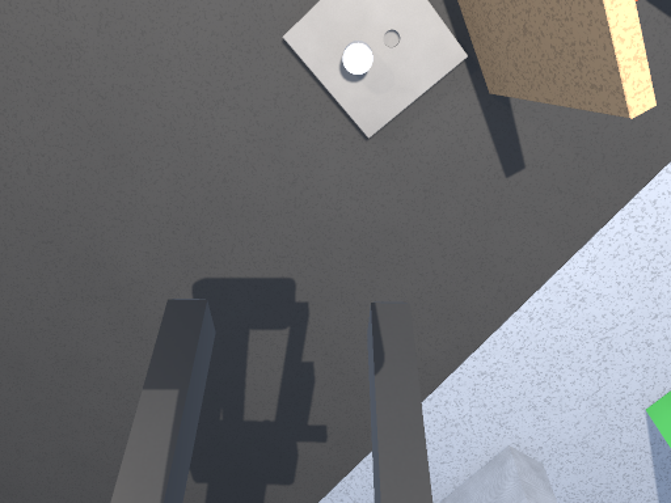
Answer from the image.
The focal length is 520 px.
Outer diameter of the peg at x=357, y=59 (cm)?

1.9

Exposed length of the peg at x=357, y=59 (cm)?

1.5

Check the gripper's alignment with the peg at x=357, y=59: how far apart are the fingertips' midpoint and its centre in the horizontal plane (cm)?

3.5

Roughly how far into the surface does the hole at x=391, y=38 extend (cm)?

0.3

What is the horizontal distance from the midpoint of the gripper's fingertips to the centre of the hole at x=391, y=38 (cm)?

5.6

